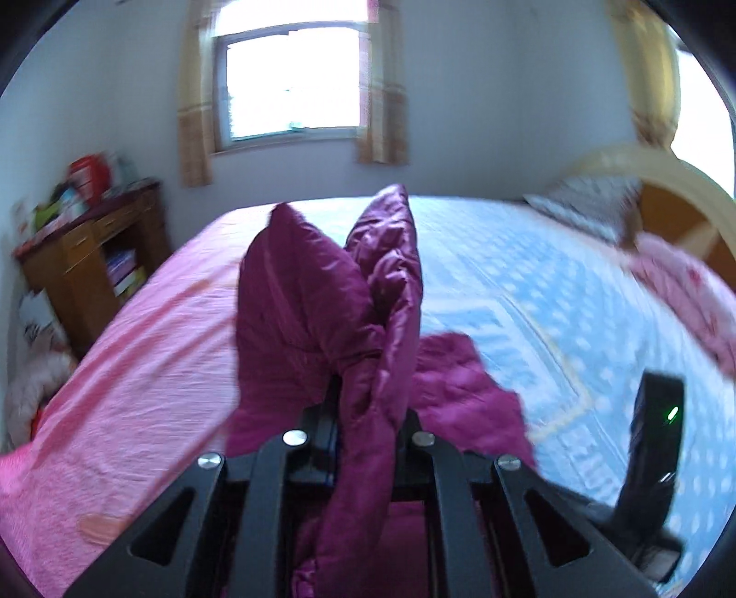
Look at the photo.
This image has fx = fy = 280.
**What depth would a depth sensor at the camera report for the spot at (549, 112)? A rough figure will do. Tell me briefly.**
The camera is 1.1m from the spot at (549, 112).

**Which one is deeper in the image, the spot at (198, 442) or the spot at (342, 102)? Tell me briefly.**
I'd go with the spot at (342, 102).

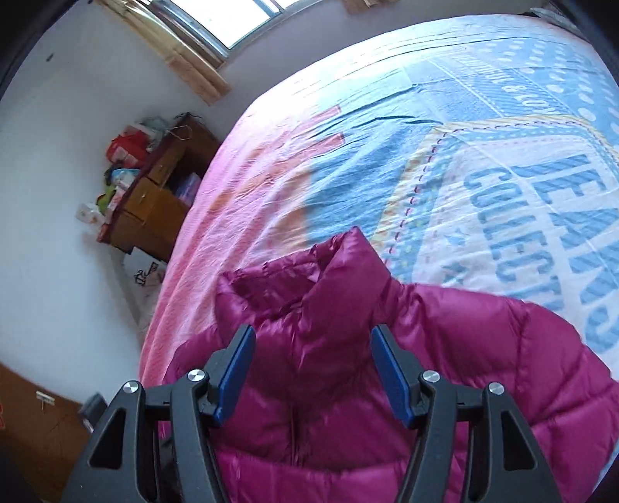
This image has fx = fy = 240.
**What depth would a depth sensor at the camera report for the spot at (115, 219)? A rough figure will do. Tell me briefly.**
The camera is 1.0m from the spot at (115, 219).

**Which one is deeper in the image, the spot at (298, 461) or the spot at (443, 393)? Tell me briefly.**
I'd go with the spot at (298, 461).

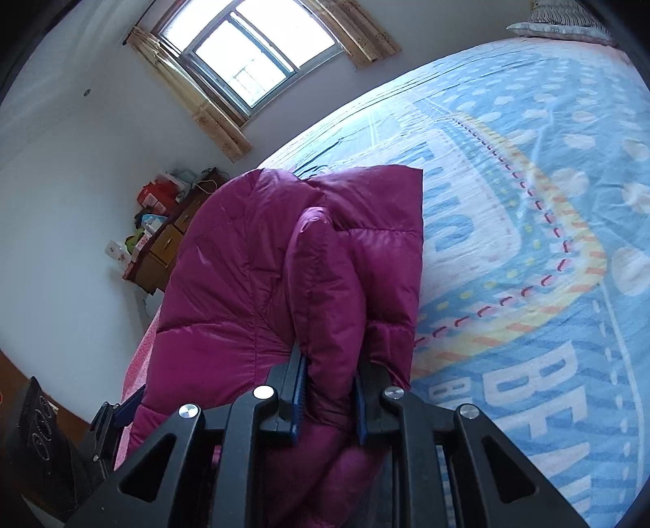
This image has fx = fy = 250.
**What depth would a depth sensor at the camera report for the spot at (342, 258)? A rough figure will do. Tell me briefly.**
The camera is 0.1m from the spot at (342, 258).

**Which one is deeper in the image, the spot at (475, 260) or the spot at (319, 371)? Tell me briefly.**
I'd go with the spot at (475, 260).

